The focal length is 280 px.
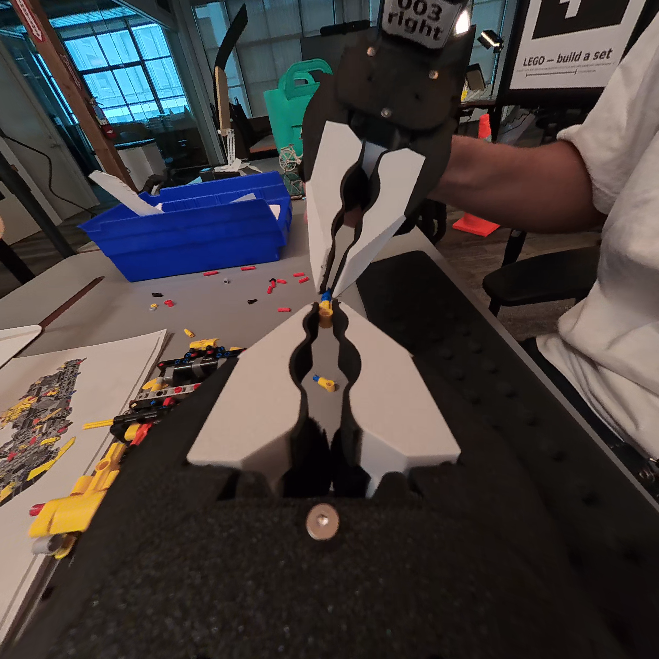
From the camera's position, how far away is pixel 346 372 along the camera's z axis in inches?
4.36

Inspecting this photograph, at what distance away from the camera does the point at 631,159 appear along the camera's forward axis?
0.809ft

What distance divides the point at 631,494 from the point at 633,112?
30.9 centimetres

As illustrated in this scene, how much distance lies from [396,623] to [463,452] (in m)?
0.037

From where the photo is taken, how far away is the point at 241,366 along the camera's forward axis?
0.298 feet

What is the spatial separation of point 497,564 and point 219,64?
1.692 meters

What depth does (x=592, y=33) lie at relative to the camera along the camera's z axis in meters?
0.425

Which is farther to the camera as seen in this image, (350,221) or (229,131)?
(229,131)

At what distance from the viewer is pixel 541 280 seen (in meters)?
0.361

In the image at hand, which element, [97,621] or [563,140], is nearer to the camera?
[97,621]

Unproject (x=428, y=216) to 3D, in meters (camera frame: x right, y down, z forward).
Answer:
(0.375, -0.428, 1.043)

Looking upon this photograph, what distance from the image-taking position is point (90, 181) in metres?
4.778

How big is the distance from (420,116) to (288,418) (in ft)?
0.617

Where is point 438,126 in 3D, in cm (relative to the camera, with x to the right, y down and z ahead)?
(6.6, -12.3, 16.7)

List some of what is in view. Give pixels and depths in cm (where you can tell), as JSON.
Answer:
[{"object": "open instruction booklet", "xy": [71, 392], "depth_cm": 28.0}, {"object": "black foam mat", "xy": [446, 338], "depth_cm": 23.8}, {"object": "blue bin", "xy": [192, 232], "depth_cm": 41.9}, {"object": "blue pin", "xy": [325, 296]}, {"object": "small yellow connector", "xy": [325, 316], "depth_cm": 13.7}]

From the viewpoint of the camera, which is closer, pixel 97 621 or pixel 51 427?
pixel 97 621

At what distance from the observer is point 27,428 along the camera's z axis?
0.250 m
